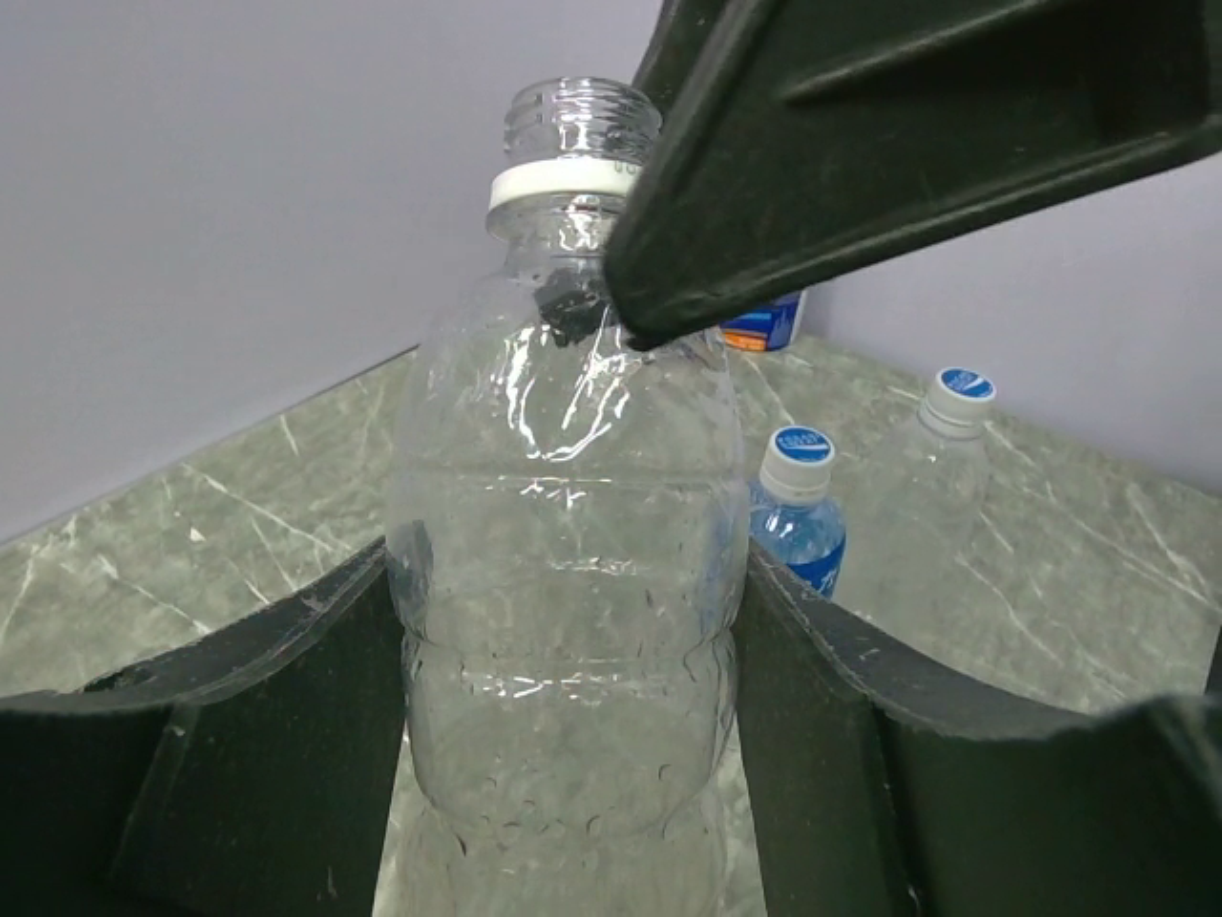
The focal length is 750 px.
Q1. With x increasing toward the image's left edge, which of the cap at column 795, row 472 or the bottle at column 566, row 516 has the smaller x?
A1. the cap

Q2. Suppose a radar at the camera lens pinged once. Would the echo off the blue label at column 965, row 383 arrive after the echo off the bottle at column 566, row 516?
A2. yes

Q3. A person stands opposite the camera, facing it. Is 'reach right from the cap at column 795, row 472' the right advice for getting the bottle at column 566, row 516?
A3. yes

